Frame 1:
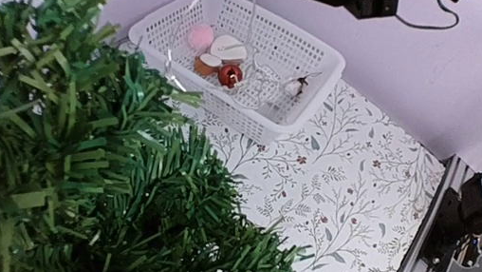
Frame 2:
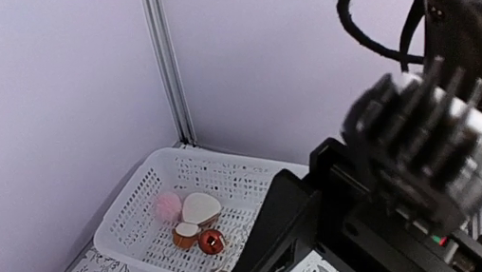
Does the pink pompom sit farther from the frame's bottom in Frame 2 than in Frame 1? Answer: no
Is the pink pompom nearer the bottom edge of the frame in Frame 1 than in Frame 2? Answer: no
